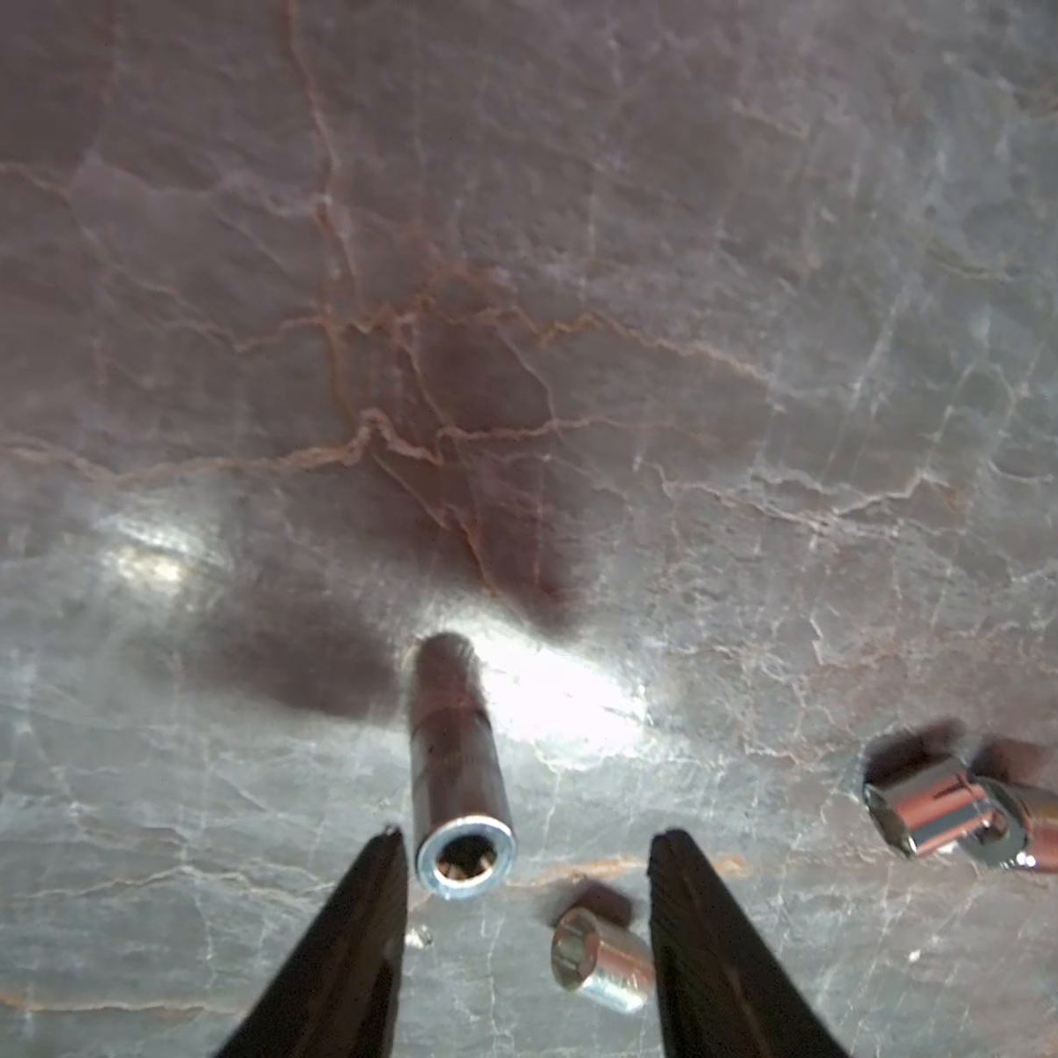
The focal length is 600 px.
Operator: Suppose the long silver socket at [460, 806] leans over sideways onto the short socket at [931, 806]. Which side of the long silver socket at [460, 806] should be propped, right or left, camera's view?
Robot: Right.
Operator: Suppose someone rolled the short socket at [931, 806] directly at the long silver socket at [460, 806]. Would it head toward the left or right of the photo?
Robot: Left.
